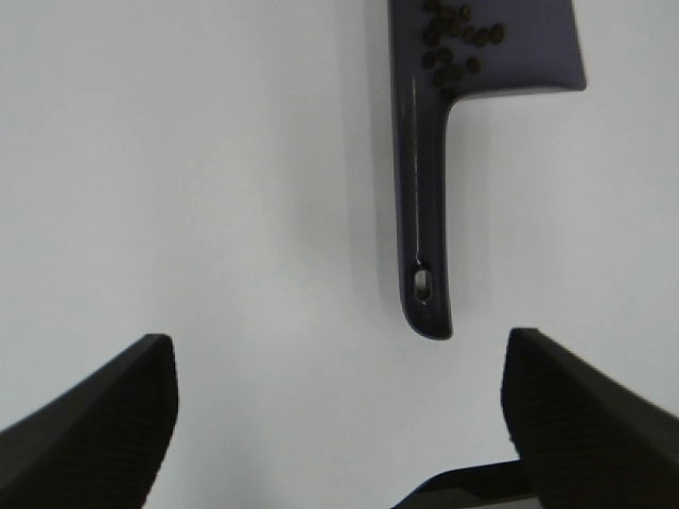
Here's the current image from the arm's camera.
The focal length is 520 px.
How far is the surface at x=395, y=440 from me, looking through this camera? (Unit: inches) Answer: 13.6 inches
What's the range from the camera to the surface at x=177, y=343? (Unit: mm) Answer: 338 millimeters
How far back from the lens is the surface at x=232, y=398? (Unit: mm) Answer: 343 millimeters
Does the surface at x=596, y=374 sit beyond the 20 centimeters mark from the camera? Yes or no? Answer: no
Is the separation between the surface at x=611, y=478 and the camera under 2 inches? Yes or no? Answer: no
